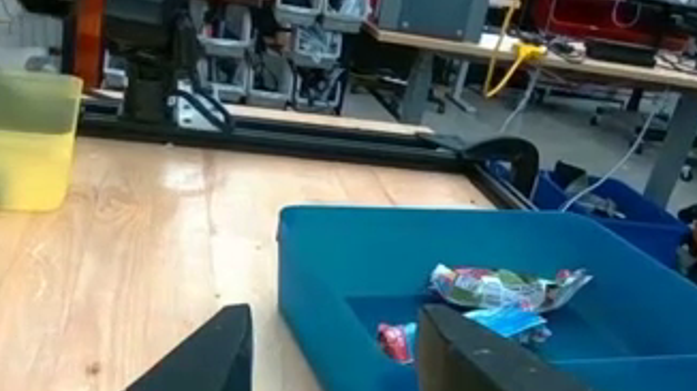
Am I to the right of the blue tray at pixel (x=653, y=340), meaning I should slide left?
1) No
2) Yes
Answer: 1
If the gripper moves 20 centimetres in the direction it points, is it still short of the blue tray at pixel (x=653, y=340), or not?
1) No
2) Yes
Answer: 2
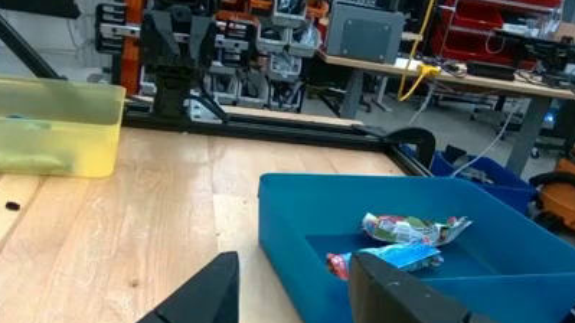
Am I to the right of the blue tray at pixel (x=525, y=264), meaning I should slide left?
1) Yes
2) No
Answer: 2
If the gripper moves 50 centimetres in the direction it points, is it still short of the blue tray at pixel (x=525, y=264), or not?
1) Yes
2) No
Answer: 2
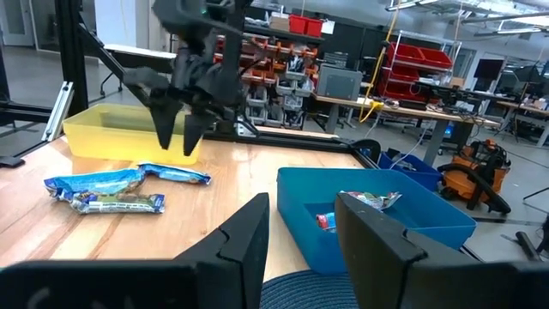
Am I to the right of the blue tray at pixel (x=310, y=185), meaning I should slide left?
1) Yes
2) No
Answer: 2
If the gripper moves 20 centimetres in the direction it points, is it still short of the blue tray at pixel (x=310, y=185), or not?
1) Yes
2) No
Answer: 1
